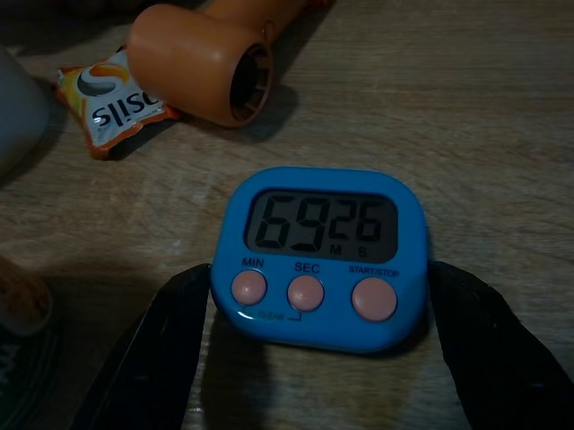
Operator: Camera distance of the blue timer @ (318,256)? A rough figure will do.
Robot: 11 centimeters
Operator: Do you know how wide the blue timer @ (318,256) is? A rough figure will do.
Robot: 6 centimeters
